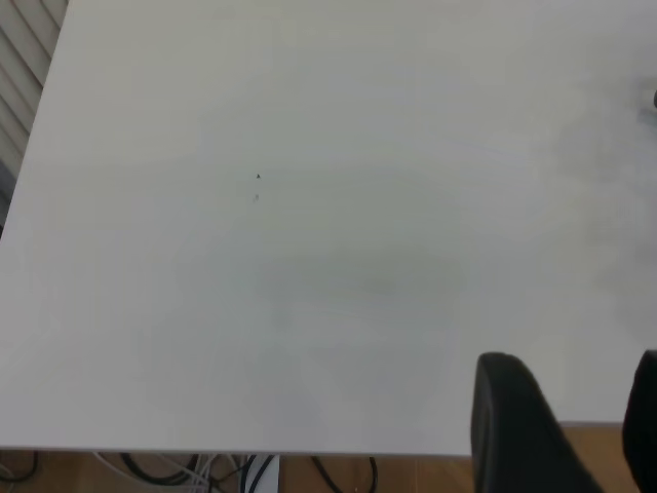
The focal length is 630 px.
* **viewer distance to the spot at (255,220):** 55.3 centimeters.
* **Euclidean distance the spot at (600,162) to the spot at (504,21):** 18.4 centimeters.
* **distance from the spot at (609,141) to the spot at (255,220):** 32.1 centimeters.
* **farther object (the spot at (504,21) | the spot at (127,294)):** The spot at (504,21).
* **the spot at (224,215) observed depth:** 55.8 centimeters.
